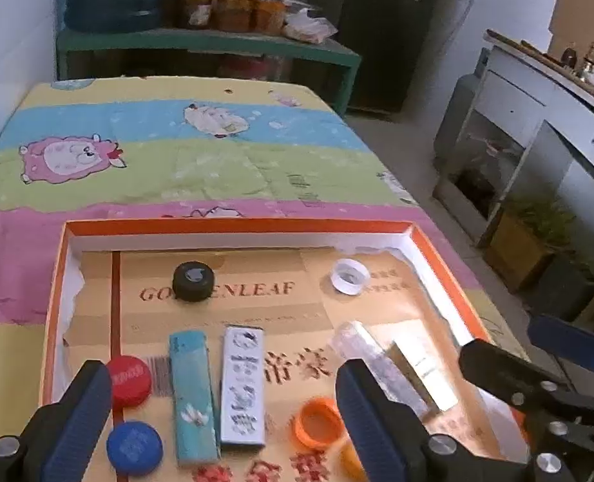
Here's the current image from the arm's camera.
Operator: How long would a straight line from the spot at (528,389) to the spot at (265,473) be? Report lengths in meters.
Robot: 0.142
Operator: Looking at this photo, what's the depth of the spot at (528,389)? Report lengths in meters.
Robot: 0.122
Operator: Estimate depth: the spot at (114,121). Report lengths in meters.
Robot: 0.445
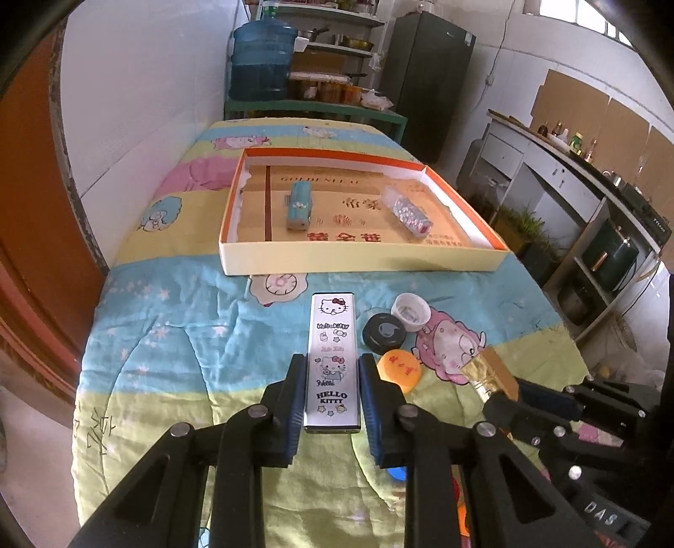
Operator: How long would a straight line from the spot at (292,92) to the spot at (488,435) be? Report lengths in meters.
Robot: 1.237
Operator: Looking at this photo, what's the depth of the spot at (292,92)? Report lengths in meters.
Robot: 0.857
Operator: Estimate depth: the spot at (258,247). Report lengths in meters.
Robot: 0.180
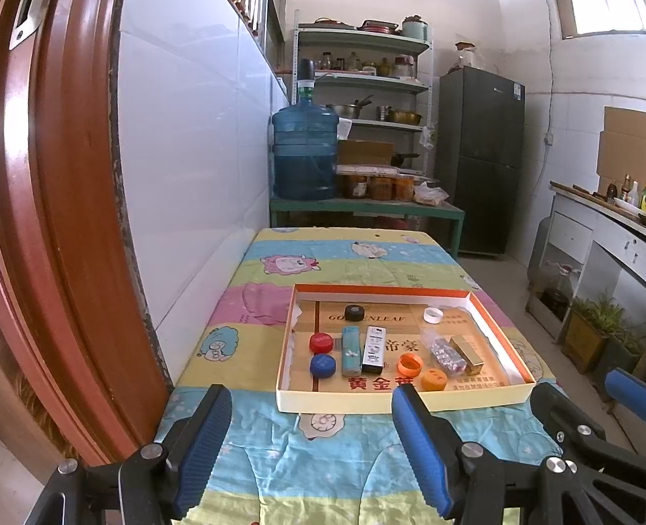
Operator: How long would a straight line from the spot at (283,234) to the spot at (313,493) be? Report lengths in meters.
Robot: 0.682
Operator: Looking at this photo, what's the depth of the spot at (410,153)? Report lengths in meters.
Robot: 2.131
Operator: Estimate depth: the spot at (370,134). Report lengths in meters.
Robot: 2.279
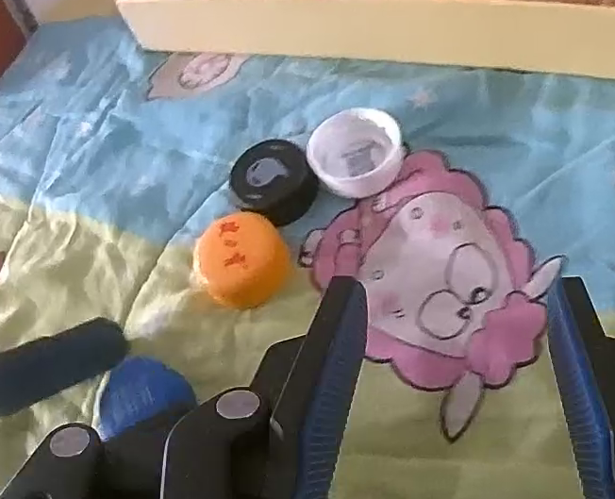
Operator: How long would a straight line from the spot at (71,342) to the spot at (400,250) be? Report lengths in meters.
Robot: 0.109
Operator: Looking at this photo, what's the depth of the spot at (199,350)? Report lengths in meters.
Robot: 0.181
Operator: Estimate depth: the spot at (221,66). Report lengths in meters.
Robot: 0.252
